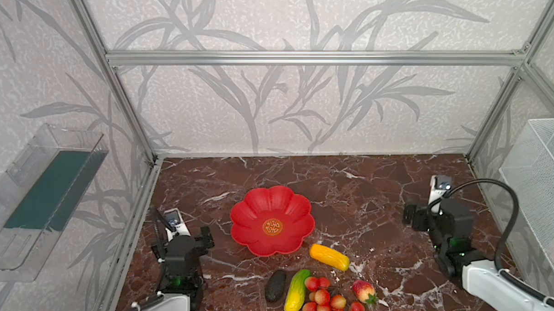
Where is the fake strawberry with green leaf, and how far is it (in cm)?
(365, 292), 86.7 cm
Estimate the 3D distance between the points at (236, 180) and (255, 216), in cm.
17.5
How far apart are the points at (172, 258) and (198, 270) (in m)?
0.074
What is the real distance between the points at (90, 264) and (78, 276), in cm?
4.8
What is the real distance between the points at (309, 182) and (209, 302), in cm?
50.1
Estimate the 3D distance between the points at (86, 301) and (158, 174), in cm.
45.7
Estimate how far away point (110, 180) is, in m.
1.032
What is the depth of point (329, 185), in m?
1.158
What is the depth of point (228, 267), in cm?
96.0
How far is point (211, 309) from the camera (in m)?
0.881
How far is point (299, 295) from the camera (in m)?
0.865
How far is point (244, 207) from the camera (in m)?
1.059
